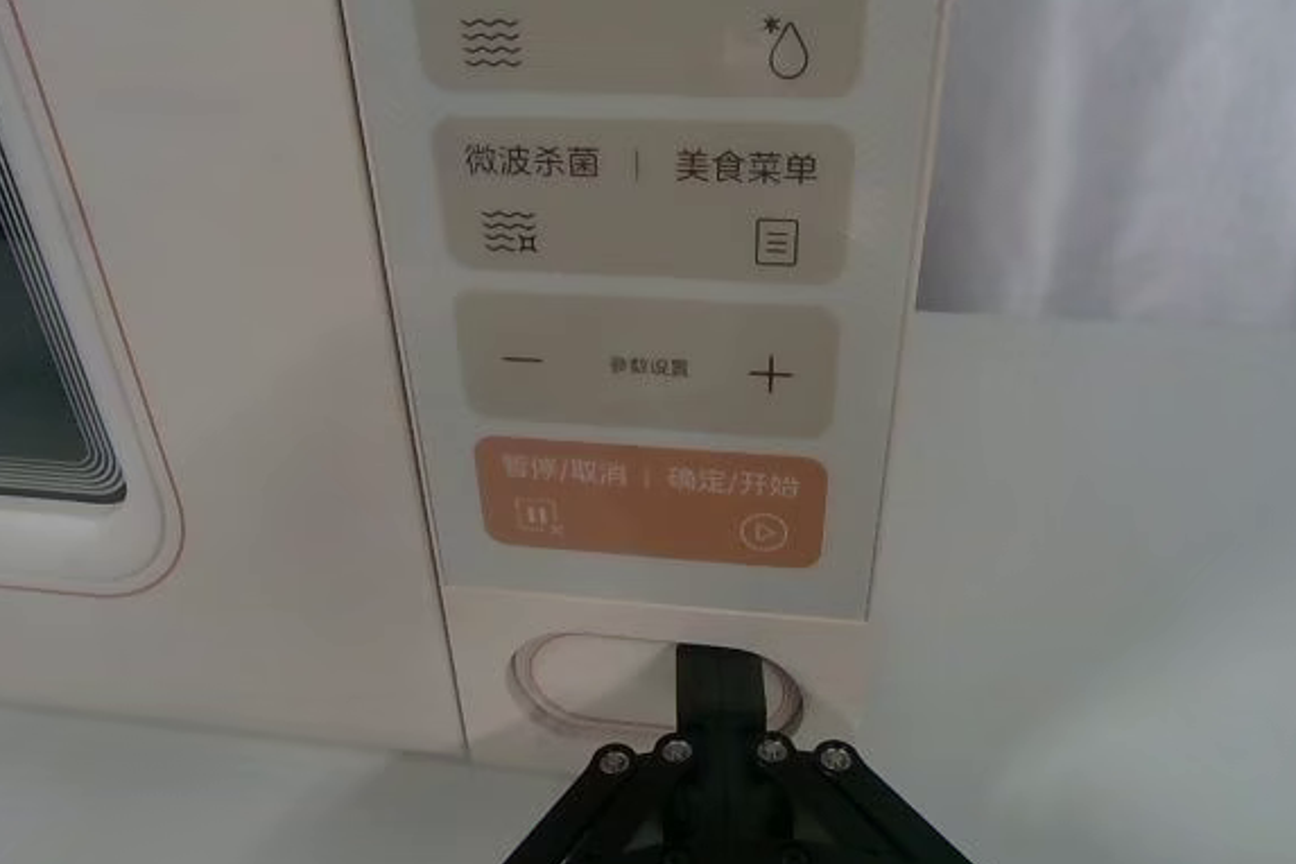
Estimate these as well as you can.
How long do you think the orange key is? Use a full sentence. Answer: The span of the orange key along its longest direction is 59 mm.
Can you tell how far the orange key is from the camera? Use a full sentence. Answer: Looking through the camera, the orange key is about 151 mm away.
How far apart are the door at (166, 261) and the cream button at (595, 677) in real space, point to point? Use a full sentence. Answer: The distance of the door from the cream button is about 107 mm.
